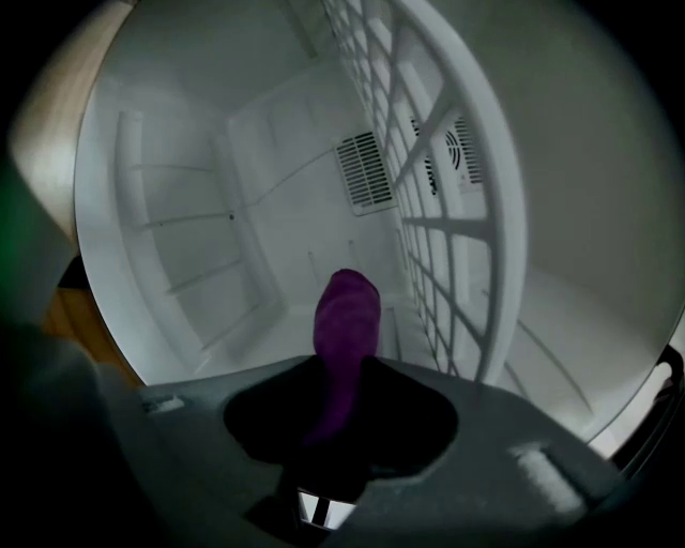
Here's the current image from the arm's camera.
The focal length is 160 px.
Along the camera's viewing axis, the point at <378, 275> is 21.3 cm out.
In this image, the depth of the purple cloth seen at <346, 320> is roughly 10.5 cm.
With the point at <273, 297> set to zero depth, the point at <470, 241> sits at -6.7 cm.
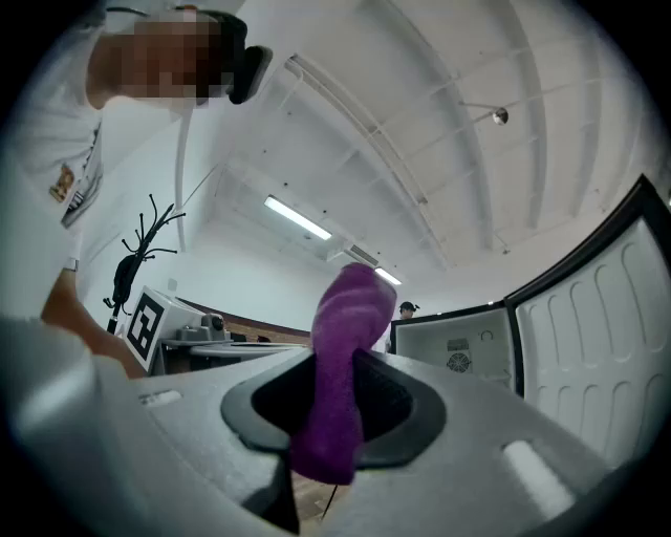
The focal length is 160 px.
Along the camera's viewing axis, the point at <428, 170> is 192.5 cm out.
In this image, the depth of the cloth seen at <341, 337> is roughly 10.0 cm.
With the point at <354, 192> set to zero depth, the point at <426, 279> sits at 161.7 cm.
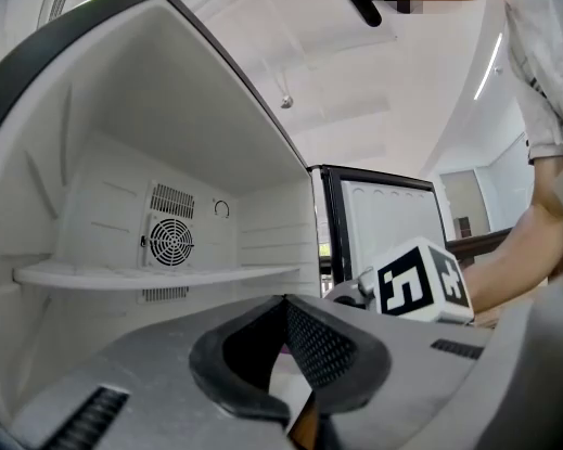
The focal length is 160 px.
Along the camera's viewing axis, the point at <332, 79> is 164.1 cm out.
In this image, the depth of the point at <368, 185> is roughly 36.3 cm.
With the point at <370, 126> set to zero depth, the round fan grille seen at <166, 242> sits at -207.1 cm.
